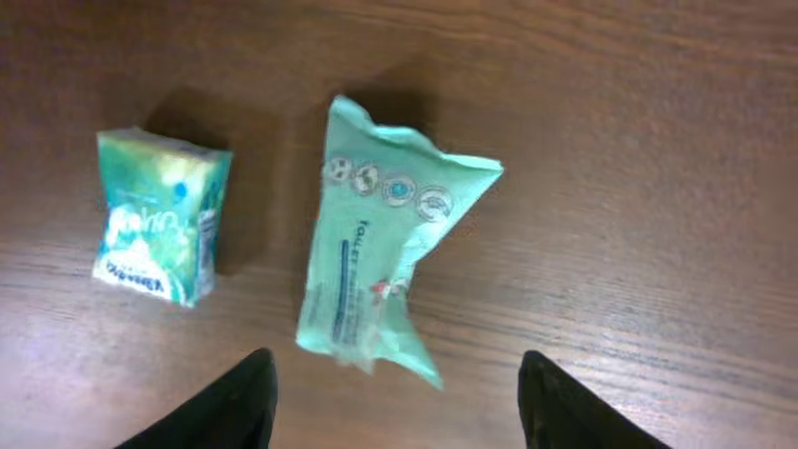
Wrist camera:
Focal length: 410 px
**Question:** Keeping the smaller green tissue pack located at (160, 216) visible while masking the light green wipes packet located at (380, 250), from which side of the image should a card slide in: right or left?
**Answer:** Right

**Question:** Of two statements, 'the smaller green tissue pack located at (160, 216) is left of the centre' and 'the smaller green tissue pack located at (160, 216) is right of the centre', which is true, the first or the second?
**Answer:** The first

